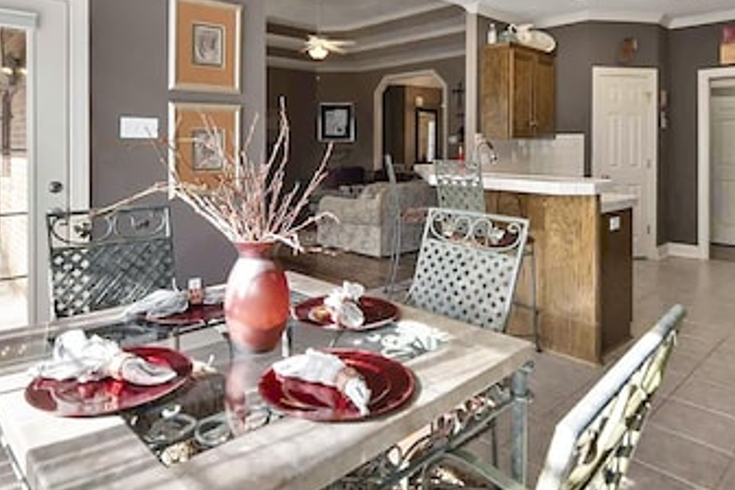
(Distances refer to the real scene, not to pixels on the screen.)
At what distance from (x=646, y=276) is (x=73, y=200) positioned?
16.2 ft

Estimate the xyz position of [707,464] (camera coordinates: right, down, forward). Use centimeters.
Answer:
(133, 84, 229)

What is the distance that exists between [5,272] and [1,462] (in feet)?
3.02

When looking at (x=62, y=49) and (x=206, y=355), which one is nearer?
(x=206, y=355)

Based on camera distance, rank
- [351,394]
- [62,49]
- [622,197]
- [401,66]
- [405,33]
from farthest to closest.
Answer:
[401,66]
[405,33]
[622,197]
[62,49]
[351,394]

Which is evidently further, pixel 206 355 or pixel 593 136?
pixel 593 136

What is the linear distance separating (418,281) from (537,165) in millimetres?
4689

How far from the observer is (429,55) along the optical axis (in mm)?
8546

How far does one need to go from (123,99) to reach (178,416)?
7.80 feet

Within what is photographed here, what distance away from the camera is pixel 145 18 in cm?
301

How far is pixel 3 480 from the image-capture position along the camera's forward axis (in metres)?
2.18

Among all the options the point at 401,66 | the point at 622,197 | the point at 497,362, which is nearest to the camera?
the point at 497,362

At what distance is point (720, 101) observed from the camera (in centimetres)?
671

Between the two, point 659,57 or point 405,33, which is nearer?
point 659,57

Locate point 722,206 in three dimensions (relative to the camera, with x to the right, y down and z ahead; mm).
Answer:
(4347, -501, 6897)

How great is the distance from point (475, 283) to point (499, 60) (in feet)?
13.0

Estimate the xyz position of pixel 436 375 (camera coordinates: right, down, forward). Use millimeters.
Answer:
(152, 279, 1271)

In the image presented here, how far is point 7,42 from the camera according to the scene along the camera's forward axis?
2.60 meters

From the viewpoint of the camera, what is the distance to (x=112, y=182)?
3.01 m

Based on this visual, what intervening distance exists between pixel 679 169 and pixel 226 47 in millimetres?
5282

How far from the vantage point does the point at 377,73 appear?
9317 mm

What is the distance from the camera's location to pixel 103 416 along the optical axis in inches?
42.5

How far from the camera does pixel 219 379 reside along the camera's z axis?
1.27 metres
